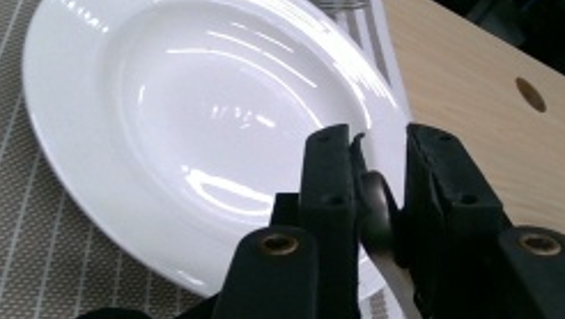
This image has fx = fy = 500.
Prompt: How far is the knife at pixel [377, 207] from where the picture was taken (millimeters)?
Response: approx. 93 mm

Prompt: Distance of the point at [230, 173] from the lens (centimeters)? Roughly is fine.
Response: approx. 26 cm

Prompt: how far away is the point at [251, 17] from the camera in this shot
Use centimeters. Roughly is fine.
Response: approx. 30 cm

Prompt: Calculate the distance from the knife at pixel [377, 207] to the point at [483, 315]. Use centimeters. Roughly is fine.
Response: approx. 3 cm

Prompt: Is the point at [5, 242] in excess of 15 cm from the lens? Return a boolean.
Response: true

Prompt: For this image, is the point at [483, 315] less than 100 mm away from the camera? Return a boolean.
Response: true

